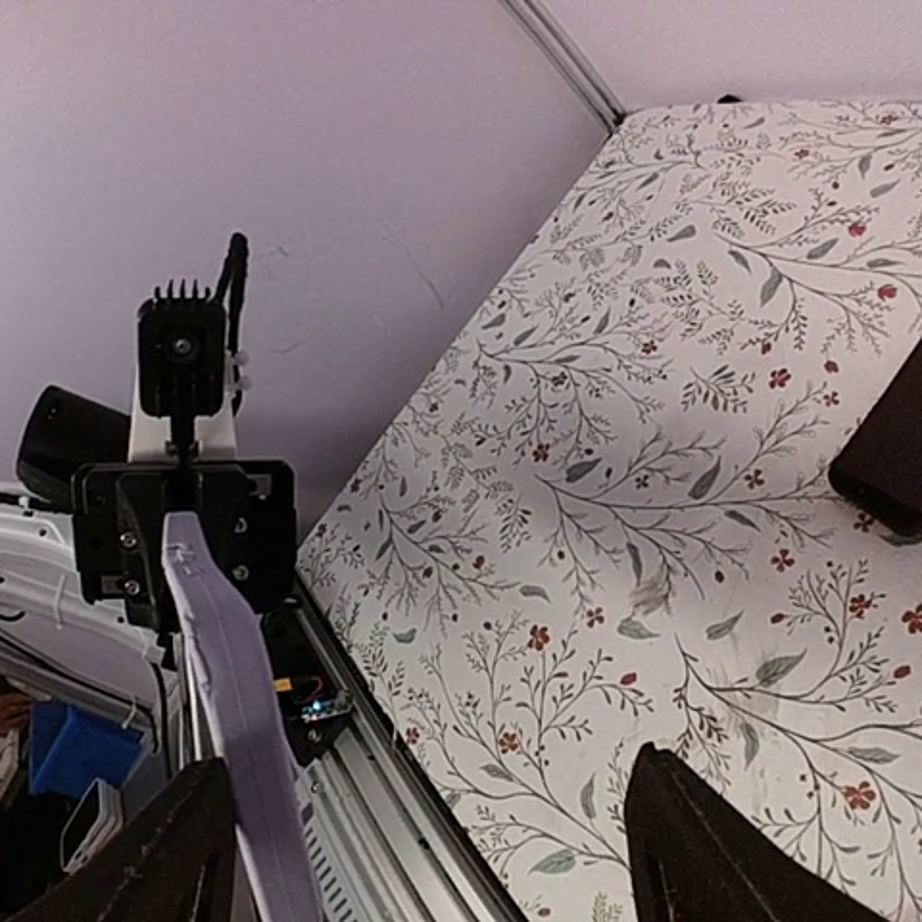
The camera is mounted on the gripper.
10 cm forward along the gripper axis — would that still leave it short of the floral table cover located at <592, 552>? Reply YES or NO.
YES.
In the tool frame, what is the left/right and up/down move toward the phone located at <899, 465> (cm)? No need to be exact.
27 cm to the right, then 5 cm down.
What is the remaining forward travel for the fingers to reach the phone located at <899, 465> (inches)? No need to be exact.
8 in.
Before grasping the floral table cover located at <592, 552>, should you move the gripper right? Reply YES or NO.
YES.
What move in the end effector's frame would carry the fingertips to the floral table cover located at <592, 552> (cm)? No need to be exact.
12 cm to the right, then 16 cm down, then 32 cm forward.
